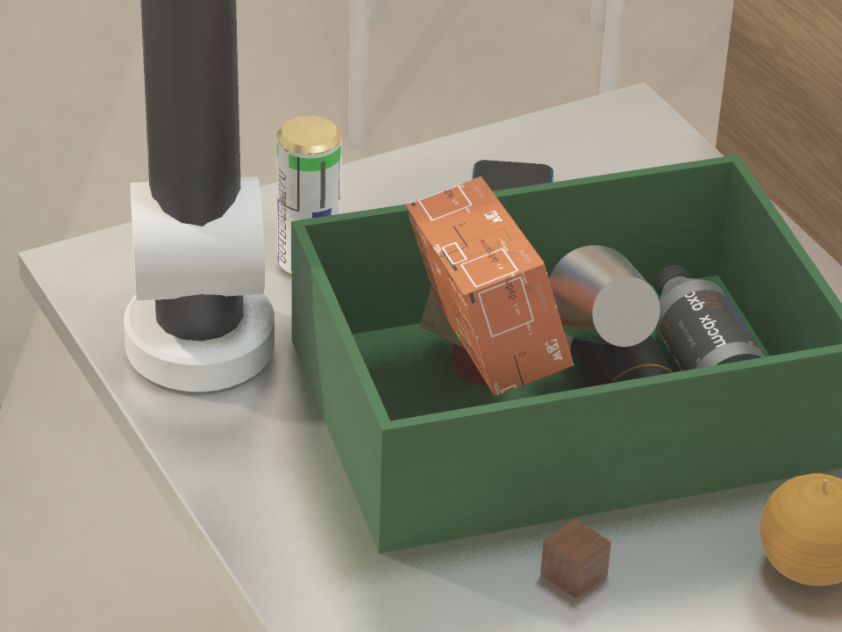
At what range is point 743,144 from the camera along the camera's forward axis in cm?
243.4

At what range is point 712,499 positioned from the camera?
75.10 inches

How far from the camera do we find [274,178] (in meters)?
3.79

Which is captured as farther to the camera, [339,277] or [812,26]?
[812,26]

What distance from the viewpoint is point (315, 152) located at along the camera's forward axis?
2028 mm

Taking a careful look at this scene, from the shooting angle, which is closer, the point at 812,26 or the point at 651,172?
the point at 651,172

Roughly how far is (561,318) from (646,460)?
0.431 ft

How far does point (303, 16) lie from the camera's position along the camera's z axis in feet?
13.66

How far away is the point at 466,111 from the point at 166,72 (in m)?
2.11

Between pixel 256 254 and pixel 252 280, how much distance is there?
0.02 meters

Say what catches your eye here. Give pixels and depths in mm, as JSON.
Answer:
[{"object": "block", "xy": [575, 558], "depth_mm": 1801}, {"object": "box", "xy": [490, 285], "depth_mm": 1782}]

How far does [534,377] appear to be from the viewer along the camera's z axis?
1.83 metres

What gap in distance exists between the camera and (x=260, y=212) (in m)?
1.93

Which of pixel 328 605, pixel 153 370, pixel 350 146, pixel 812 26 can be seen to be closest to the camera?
pixel 328 605

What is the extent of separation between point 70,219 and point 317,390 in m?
1.78

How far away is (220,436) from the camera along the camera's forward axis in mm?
1947

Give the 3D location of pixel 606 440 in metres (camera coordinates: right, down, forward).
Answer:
(0.137, 0.092, 1.847)

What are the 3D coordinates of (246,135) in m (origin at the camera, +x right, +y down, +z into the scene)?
(-0.270, -0.280, 3.881)
